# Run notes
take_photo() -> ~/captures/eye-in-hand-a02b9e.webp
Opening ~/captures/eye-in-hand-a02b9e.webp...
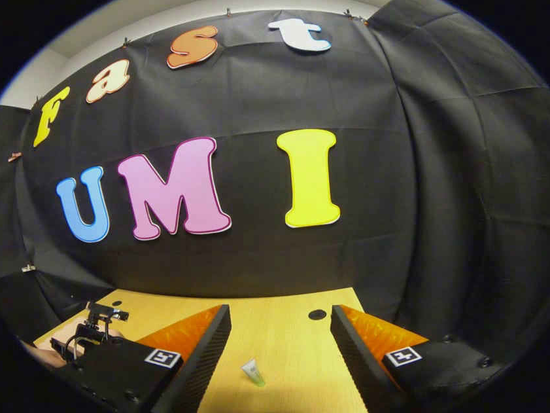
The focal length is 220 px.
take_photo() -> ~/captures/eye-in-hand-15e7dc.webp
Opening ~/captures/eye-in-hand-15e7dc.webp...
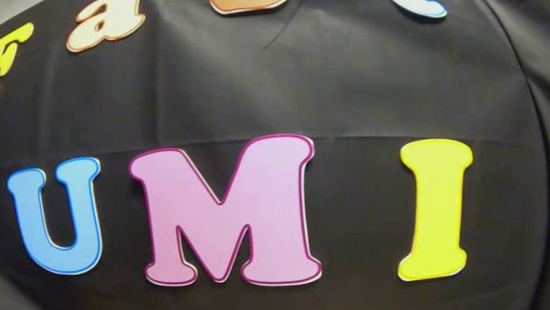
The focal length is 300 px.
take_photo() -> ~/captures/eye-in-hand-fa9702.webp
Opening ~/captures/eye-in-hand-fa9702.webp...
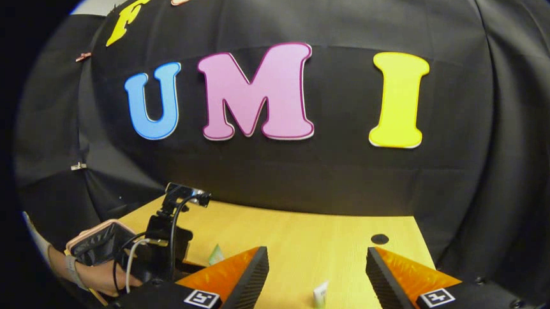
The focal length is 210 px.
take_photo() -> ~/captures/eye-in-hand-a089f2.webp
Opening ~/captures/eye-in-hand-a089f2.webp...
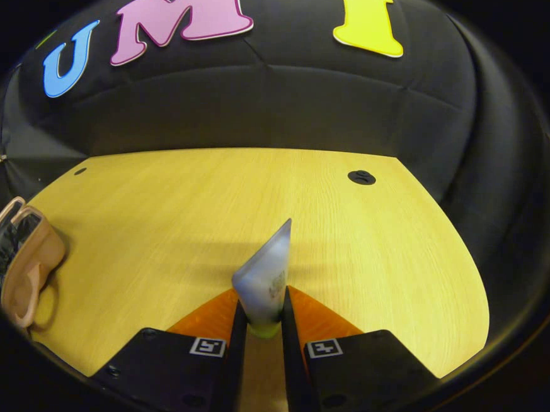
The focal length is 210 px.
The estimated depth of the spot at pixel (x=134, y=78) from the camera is 30.9 centimeters.
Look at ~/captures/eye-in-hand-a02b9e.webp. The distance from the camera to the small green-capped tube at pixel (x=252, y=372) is 26.7 centimeters.
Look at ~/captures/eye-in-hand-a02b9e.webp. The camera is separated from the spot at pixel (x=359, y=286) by 66.7 centimeters.
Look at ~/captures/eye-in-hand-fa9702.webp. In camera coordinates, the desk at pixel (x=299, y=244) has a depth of 54.4 centimeters.
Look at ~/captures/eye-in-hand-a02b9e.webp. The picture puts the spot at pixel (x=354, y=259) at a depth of 64.0 centimeters.
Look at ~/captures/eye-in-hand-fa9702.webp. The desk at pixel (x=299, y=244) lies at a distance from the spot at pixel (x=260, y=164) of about 30.7 centimeters.
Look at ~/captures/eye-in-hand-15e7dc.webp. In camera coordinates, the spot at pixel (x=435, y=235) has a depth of 49.3 centimeters.
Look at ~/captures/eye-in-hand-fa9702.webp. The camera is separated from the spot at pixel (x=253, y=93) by 57.6 centimeters.
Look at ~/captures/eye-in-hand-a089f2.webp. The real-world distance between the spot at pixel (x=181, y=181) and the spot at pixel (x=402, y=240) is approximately 39.3 centimeters.
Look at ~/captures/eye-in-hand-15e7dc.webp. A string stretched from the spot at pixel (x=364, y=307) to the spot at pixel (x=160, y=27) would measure 82.2 centimeters.
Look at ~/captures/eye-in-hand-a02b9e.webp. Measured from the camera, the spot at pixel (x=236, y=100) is 53.5 centimeters away.
